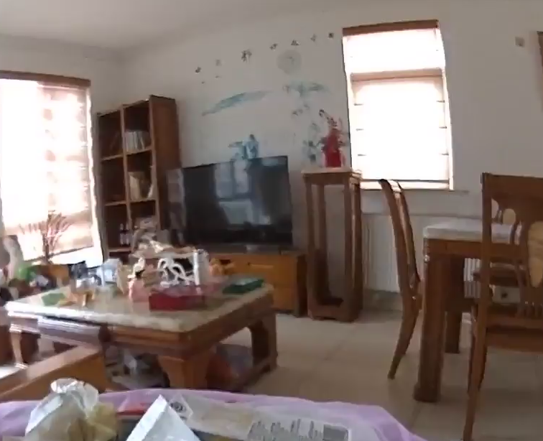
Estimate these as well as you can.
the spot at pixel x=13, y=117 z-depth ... 3611 mm.
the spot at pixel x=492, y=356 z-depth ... 2158 mm.
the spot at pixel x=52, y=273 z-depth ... 3244 mm.
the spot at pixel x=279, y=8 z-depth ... 3811 mm.
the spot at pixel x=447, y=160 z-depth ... 3359 mm.
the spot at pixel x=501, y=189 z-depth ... 1365 mm.
